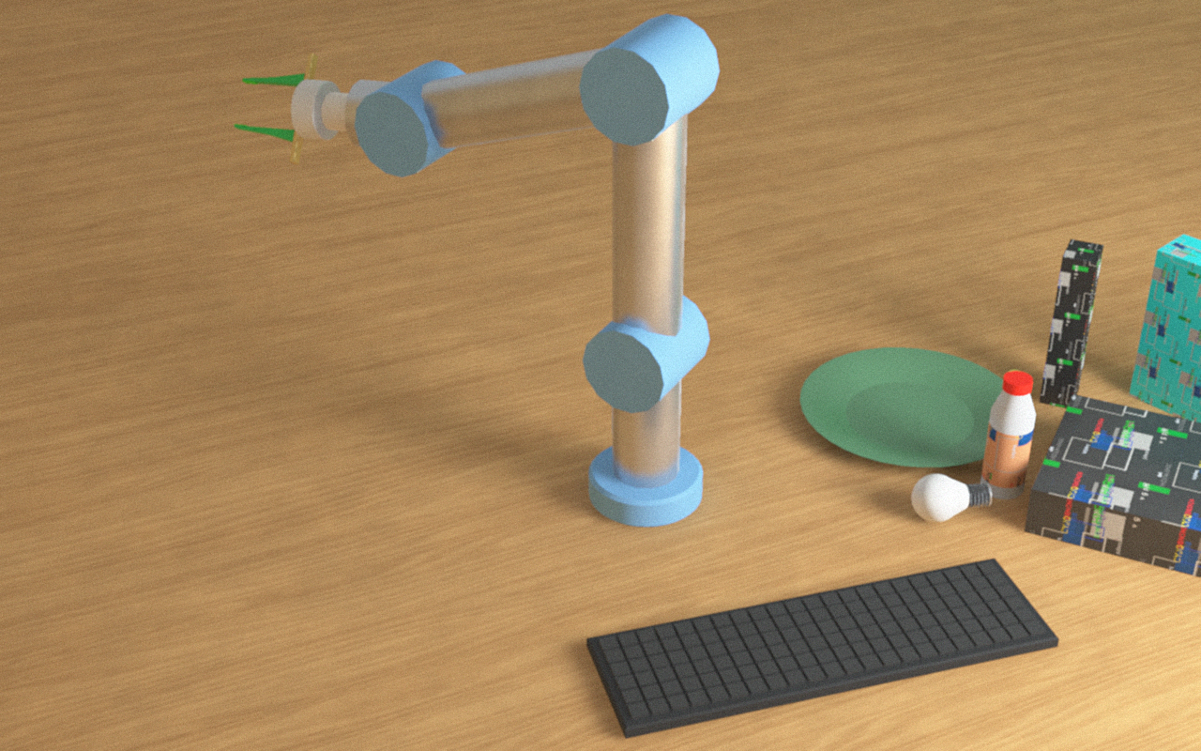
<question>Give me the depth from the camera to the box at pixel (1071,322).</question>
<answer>The distance from the camera to the box at pixel (1071,322) comes out to 6.1 feet.</answer>
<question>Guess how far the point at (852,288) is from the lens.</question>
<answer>The z-distance from the camera to the point at (852,288) is 7.1 feet.</answer>
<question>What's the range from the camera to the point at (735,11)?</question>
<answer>The point at (735,11) has a depth from the camera of 10.2 feet.</answer>
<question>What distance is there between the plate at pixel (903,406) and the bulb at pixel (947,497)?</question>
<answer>The distance separating the plate at pixel (903,406) and the bulb at pixel (947,497) is roughly 0.8 feet.</answer>
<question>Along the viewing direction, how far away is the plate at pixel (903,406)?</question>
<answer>From the lens, the plate at pixel (903,406) is about 6.3 feet away.</answer>
